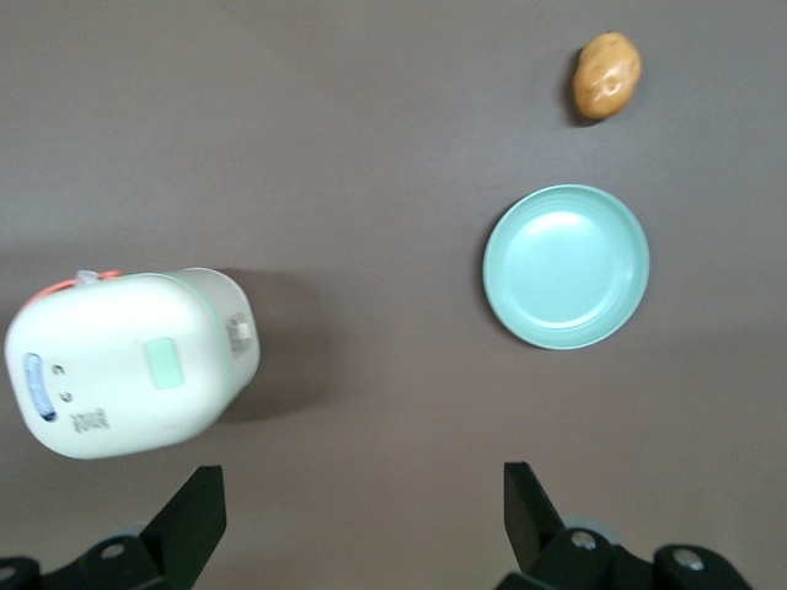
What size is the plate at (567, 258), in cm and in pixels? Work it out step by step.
Actual size ≈ 19.9 cm
Opposite edges: (483, 266), (648, 266)
Apparent size = 648 - 483 = 165 px
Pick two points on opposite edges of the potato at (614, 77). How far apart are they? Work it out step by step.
Actual size ≈ 6.6 cm
Opposite edges: (577, 68), (636, 83)
Apparent size = √((636 - 577)² + (83 - 68)²) = 61 px
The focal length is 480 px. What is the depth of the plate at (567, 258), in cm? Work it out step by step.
Distance = focal length × actual size / apparent size = 480 × 19.9 / 165 = 57.9 cm
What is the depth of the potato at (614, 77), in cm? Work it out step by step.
Distance = focal length × actual size / apparent size = 480 × 6.6 / 61 = 51.9 cm
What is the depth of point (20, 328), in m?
0.42
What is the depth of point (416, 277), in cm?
59.2
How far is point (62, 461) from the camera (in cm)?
61.6
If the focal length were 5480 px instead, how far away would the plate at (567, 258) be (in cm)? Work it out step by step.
Distance = focal length × actual size / apparent size = 5480 × 19.9 / 165 = 660.9 cm
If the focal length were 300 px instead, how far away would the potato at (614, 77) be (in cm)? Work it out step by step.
Distance = focal length × actual size / apparent size = 300 × 6.6 / 61 = 32.5 cm
